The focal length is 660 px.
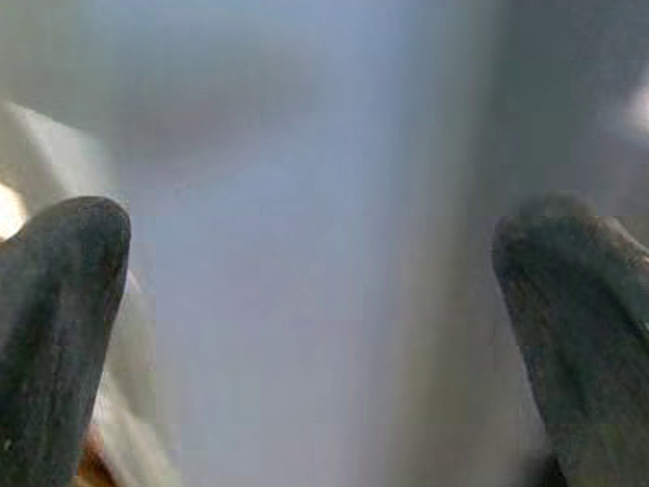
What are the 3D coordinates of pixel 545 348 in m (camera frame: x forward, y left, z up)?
(0.088, -0.028, -0.013)

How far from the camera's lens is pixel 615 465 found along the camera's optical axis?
0.242 feet

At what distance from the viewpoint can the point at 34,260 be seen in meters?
0.072

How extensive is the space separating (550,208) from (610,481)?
0.032 meters

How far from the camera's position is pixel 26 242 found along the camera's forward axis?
0.080 m

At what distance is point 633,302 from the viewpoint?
2.80 inches

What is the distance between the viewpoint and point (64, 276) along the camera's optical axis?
0.071 meters

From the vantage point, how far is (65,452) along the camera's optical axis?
77 mm

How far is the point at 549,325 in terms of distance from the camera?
0.284 feet

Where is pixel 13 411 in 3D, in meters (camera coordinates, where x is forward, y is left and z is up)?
(0.059, 0.029, -0.015)

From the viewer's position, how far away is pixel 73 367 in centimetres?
7.2

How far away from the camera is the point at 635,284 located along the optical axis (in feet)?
0.235

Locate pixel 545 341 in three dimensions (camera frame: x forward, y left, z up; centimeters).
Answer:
(8.8, -2.8, -1.2)
